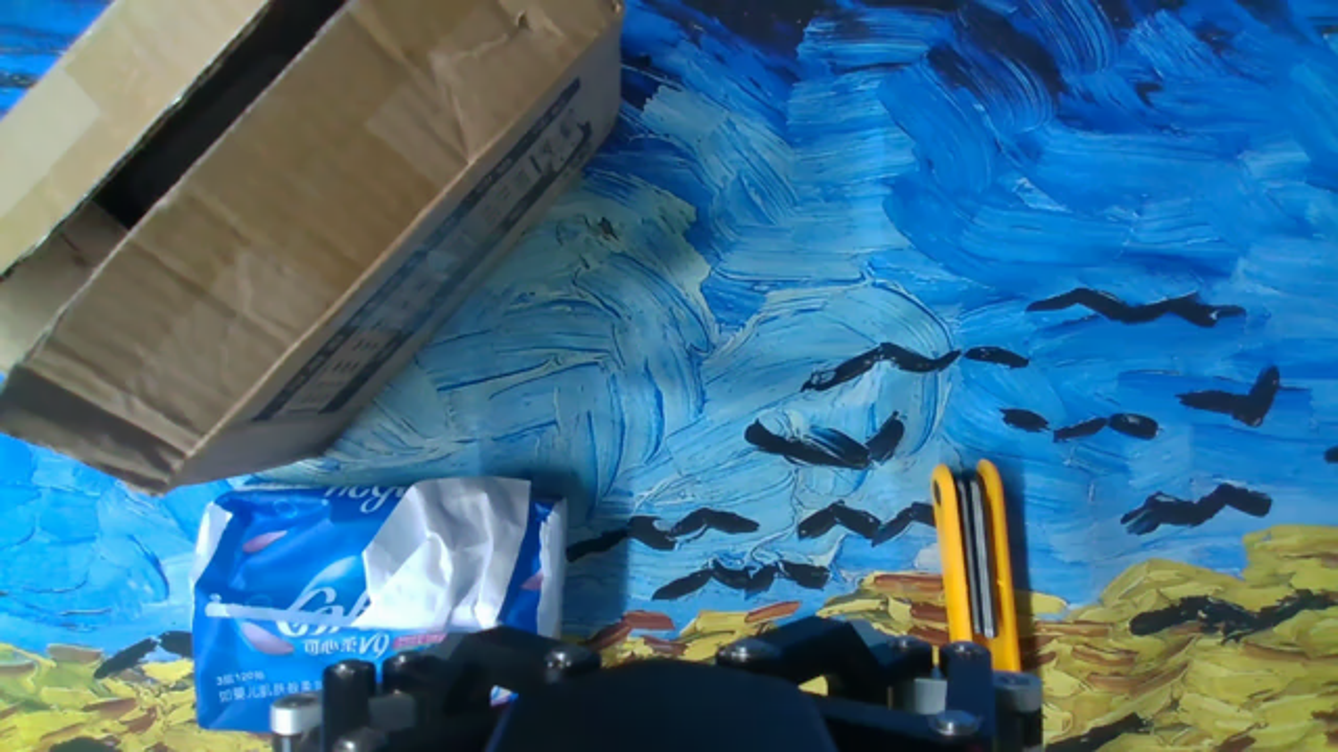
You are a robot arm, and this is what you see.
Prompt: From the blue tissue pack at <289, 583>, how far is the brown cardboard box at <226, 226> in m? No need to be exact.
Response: 0.18 m

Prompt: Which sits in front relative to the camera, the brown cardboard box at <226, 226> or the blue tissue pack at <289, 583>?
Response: the brown cardboard box

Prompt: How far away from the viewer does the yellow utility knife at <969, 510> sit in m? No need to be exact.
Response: 0.41 m

